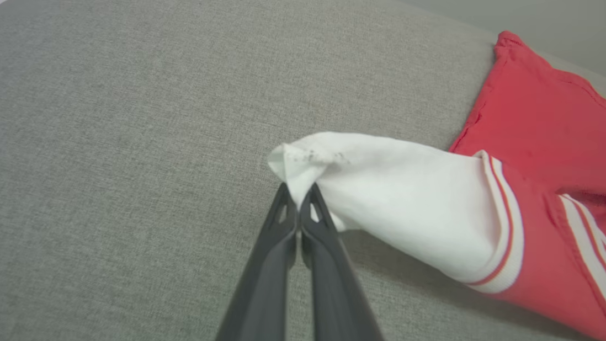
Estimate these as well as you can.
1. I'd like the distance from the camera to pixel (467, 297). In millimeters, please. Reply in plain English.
The z-distance from the camera to pixel (467, 297) is 163 millimeters.
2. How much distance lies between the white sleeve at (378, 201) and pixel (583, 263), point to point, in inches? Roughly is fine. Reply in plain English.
The direct distance between the white sleeve at (378, 201) and pixel (583, 263) works out to 6 inches.
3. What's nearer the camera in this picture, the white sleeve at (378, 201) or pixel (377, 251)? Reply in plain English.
In the comparison between the white sleeve at (378, 201) and pixel (377, 251), the closer to the camera is the white sleeve at (378, 201).
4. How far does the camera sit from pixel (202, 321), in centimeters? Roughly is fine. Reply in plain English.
The estimated depth of pixel (202, 321) from the camera is 13 centimeters.
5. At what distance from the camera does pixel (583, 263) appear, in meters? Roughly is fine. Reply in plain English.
The range from the camera to pixel (583, 263) is 0.15 meters.
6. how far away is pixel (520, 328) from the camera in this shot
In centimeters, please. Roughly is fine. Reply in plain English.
The distance from the camera to pixel (520, 328) is 16 centimeters.
